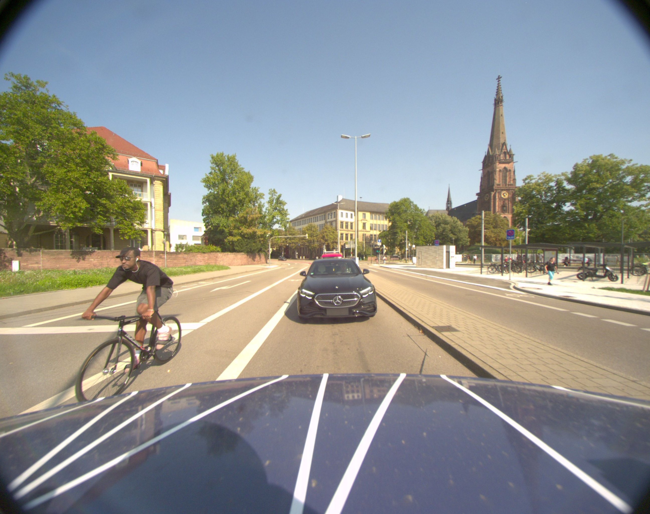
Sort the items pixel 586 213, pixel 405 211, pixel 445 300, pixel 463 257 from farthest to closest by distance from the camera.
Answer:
pixel 405 211, pixel 463 257, pixel 586 213, pixel 445 300

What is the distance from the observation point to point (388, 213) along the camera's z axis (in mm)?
76135

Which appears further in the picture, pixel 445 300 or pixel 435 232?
pixel 435 232

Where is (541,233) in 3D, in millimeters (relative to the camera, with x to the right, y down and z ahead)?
(48097, -5755, 50915)

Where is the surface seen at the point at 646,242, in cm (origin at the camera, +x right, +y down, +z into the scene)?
(1798, -94, 1280)

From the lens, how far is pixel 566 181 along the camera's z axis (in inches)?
1948

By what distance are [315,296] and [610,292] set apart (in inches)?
588

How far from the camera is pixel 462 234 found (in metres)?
72.3

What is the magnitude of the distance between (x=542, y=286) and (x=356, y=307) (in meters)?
13.1

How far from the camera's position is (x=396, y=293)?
353 inches

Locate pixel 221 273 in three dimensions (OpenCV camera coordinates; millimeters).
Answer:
(-10488, 1375, 22868)

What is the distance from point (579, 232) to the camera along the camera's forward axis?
42.8m

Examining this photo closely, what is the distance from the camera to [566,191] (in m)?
51.3

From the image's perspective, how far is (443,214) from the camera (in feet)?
249

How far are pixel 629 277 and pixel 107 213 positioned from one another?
169 feet

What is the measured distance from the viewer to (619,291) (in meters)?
11.4

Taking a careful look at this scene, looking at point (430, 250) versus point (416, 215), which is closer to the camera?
point (430, 250)

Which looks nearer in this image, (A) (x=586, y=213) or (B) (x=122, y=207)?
(B) (x=122, y=207)

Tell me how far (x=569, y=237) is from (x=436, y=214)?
33.9 metres

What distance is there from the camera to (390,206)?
79719mm

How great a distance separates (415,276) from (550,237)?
169ft

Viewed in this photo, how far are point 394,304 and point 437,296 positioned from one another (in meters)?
3.10

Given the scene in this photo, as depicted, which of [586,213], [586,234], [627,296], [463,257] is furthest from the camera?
[463,257]
